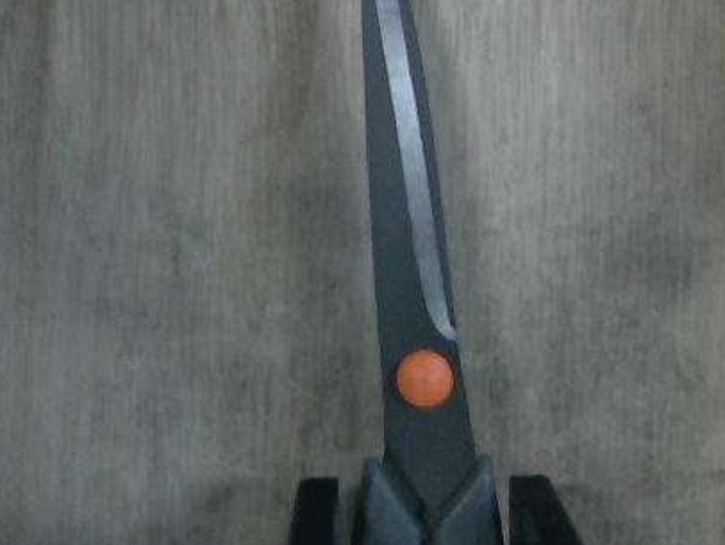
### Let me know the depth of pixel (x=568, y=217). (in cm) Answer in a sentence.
From where the picture was taken, pixel (x=568, y=217) is about 16.4 centimetres away.

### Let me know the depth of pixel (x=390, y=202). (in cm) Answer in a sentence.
From where the picture was taken, pixel (x=390, y=202) is about 14.3 centimetres away.

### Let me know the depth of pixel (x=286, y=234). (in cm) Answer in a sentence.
From where the picture was taken, pixel (x=286, y=234) is about 16.3 centimetres away.

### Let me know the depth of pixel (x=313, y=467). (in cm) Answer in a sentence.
From where the picture was taken, pixel (x=313, y=467) is about 16.9 centimetres away.

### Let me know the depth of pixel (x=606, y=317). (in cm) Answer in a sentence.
From where the picture was taken, pixel (x=606, y=317) is about 16.7 centimetres away.

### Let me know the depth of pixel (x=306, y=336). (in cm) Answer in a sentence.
From where the picture was taken, pixel (x=306, y=336) is about 16.6 centimetres away.

